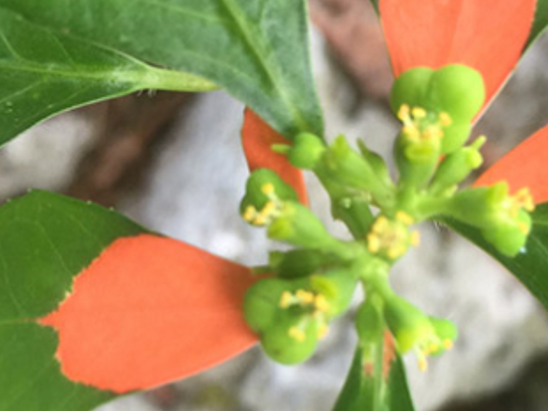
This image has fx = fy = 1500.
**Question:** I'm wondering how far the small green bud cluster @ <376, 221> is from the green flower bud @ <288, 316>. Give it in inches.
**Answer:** 0.4 inches

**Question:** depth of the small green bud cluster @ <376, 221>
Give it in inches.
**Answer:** 4.6 inches

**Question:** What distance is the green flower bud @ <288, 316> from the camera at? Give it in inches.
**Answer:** 4.6 inches

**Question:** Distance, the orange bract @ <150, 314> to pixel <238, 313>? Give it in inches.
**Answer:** 0.3 inches

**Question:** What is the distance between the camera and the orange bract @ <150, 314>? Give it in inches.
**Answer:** 4.7 inches

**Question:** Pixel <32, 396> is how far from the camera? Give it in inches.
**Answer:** 4.9 inches

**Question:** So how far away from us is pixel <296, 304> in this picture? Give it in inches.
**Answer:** 4.6 inches

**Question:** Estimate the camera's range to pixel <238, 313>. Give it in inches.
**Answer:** 4.8 inches

